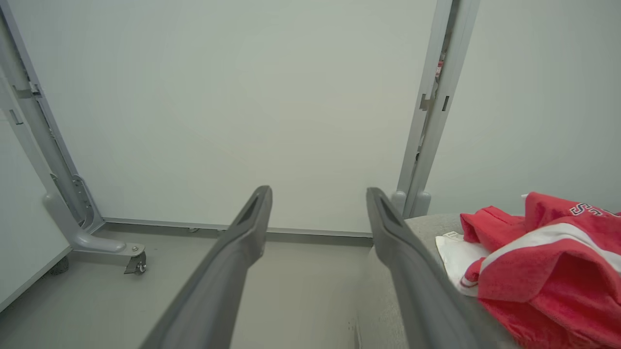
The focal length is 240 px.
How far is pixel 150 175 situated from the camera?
2.356 feet

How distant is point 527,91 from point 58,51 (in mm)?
1144

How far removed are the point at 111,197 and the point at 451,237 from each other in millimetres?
970

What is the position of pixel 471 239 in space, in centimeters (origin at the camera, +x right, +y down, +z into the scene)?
(21.3, 6.1, 31.0)

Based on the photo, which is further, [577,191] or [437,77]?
[577,191]

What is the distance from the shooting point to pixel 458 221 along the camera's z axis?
0.385 metres

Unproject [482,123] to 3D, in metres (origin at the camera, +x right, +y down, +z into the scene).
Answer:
(0.424, -0.173, 0.575)

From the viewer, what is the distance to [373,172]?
0.663 m

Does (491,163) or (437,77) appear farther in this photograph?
(491,163)

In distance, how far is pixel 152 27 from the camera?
1.704 ft

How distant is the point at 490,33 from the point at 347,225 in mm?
586

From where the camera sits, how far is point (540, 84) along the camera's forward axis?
1.699ft

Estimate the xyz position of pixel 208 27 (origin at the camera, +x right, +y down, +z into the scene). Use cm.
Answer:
(-22.8, -36.8, 51.5)

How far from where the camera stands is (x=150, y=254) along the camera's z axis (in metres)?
0.796

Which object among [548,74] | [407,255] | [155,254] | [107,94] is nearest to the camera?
[407,255]

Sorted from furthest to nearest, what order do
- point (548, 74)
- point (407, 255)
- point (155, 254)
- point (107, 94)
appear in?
point (155, 254) → point (107, 94) → point (548, 74) → point (407, 255)

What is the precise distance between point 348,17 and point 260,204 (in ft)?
1.822

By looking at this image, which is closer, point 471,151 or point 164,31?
point 164,31

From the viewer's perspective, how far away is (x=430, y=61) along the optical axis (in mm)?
525

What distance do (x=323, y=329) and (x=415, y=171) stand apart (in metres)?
0.482

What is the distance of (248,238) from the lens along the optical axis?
0.083m

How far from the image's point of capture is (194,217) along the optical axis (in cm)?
78.7

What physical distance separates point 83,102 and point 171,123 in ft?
0.826
